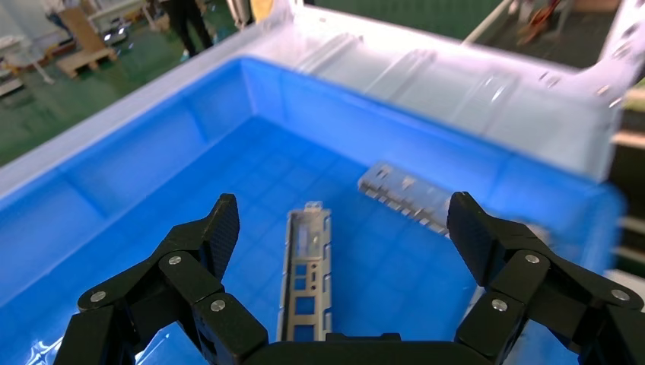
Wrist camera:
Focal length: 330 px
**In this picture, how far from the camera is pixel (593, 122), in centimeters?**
About 36.0 centimeters

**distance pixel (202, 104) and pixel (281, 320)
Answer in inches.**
About 9.3 inches

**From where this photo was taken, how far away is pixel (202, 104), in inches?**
About 13.6 inches

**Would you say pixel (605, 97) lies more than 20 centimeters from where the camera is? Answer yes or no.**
Yes

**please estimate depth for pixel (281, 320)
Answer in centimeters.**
About 22.1 centimeters

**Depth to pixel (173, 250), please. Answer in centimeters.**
About 11.0 centimeters

